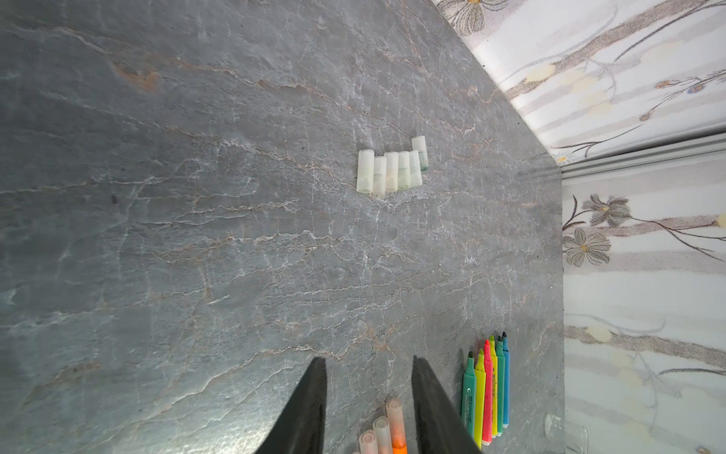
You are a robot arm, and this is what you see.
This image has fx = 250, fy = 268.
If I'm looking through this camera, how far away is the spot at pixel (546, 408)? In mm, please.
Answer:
509 millimeters
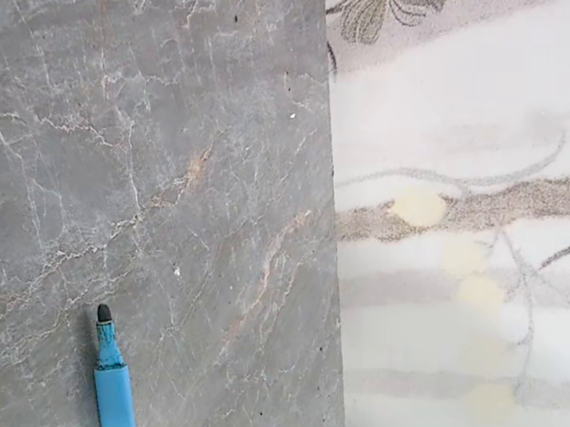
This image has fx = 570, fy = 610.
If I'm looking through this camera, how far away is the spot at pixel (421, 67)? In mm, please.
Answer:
628 millimeters
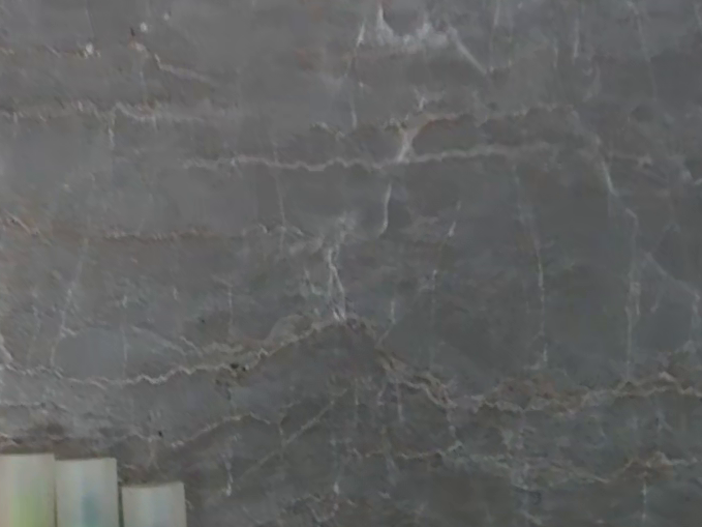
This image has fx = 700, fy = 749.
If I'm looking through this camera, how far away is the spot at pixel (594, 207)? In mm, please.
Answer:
215 millimeters
